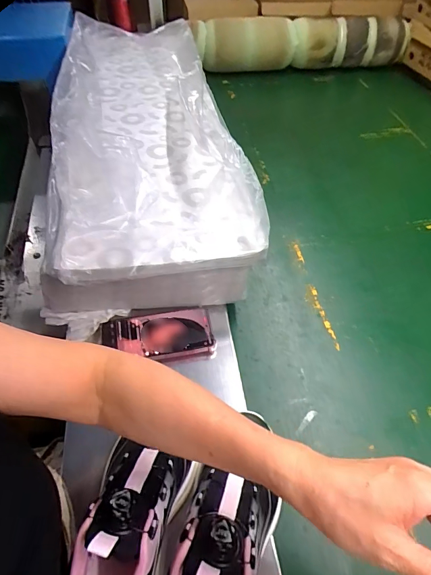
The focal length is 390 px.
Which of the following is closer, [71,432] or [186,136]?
[71,432]

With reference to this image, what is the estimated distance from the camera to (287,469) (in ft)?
0.873

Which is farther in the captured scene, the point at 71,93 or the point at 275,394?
the point at 71,93

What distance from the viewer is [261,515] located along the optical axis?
0.387 metres

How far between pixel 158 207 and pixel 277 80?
0.922 meters

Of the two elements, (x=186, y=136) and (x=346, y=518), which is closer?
(x=346, y=518)

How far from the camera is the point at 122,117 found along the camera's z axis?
2.572ft

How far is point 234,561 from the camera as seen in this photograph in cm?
32.0

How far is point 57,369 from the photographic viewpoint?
313 mm

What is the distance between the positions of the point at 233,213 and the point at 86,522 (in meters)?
0.409

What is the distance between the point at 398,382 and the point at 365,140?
2.365ft

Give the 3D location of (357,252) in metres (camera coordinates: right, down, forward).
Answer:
(0.280, -0.068, 0.760)

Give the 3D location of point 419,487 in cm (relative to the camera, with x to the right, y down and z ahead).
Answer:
(12.7, 12.4, 24.0)

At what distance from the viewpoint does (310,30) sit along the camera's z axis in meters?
1.163

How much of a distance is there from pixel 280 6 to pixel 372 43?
37.8 cm

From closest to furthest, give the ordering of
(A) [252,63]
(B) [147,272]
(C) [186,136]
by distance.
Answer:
(B) [147,272]
(C) [186,136]
(A) [252,63]

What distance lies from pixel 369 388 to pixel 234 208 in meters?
0.333

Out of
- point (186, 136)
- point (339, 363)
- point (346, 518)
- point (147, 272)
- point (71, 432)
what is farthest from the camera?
point (186, 136)

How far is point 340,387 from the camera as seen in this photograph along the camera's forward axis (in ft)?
1.885

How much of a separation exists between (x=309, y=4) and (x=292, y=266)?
121.7 centimetres

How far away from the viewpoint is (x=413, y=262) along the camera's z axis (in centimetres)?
73.2

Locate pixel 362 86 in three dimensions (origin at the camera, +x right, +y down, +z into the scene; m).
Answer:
(0.486, -0.664, 1.276)

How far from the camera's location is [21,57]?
1098 mm
